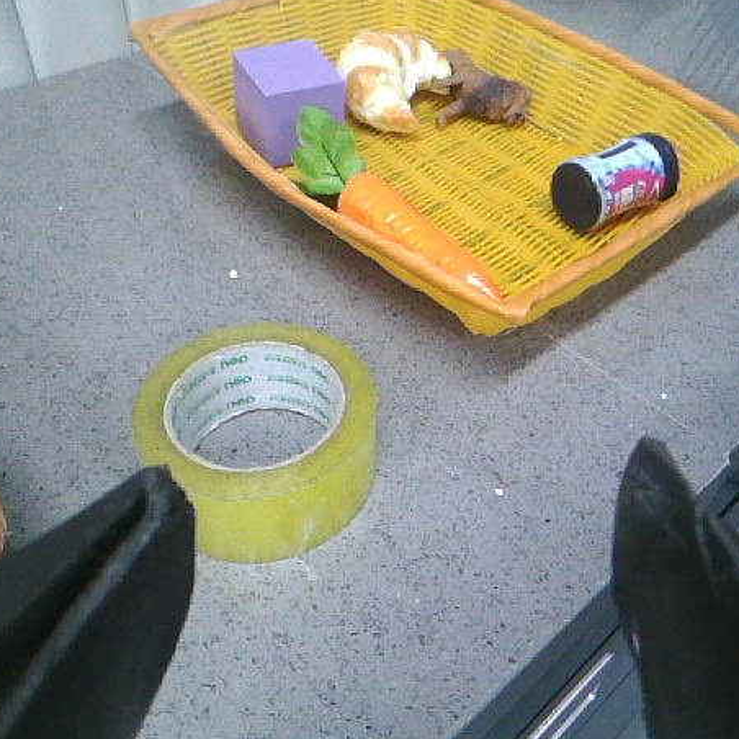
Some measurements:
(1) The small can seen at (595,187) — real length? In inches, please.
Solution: About 3.5 inches
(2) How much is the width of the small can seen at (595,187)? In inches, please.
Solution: About 1.6 inches
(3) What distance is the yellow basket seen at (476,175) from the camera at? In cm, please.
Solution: About 59.5 centimetres
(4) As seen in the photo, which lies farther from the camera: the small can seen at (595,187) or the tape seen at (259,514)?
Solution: The small can
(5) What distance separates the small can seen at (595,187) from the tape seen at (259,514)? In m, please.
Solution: About 0.305 metres
